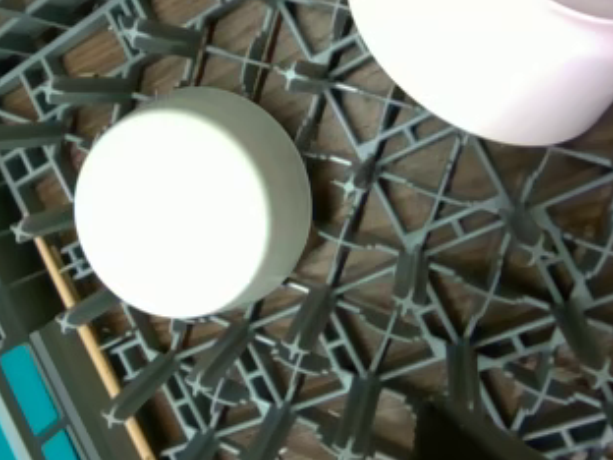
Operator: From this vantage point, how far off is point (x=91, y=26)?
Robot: 360 mm
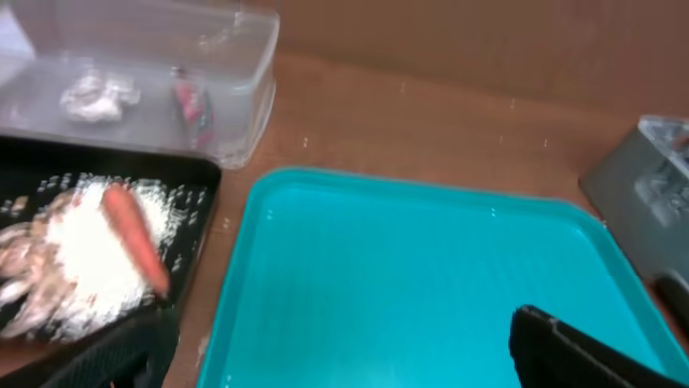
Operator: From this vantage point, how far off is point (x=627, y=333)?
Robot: 330 mm
